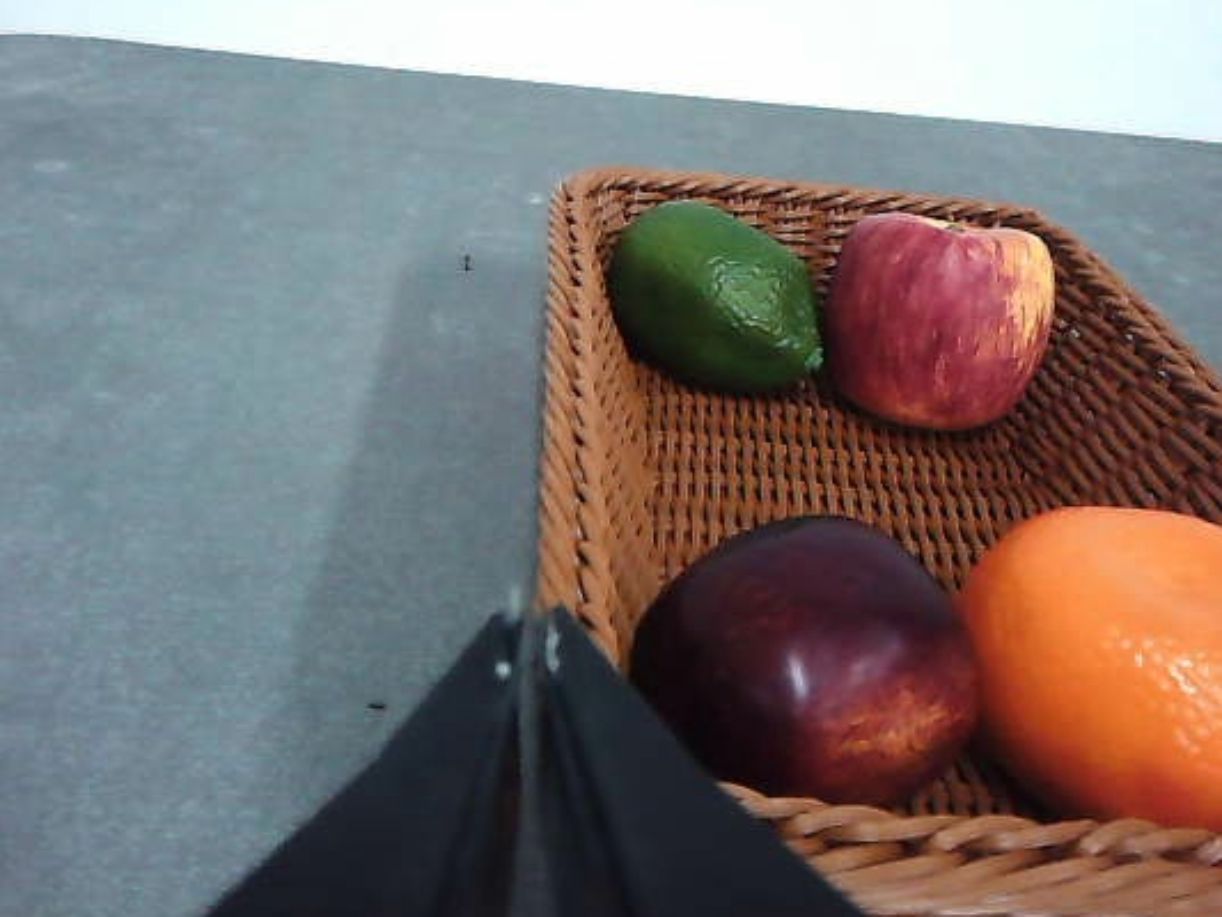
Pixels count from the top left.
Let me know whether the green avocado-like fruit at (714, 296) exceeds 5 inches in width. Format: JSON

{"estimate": false}

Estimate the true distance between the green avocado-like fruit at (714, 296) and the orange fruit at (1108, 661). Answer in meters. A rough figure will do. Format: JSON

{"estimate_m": 0.17}

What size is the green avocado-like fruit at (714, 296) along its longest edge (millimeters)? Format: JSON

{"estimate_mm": 81}

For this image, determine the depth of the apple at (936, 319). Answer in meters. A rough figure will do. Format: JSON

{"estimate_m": 0.32}

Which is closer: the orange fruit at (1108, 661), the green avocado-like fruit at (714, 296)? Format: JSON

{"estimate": "orange fruit"}

